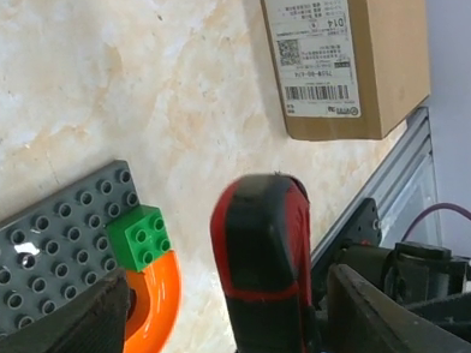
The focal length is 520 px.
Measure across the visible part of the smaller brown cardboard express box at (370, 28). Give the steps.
True size ≈ 14.3 cm
Edge pixels: (269, 35), (426, 25)
Size in pixels = √((426 − 269)² + (35 − 25)²) = 157 px
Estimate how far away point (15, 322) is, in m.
0.290
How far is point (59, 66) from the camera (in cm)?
30.3
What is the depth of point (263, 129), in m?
0.466
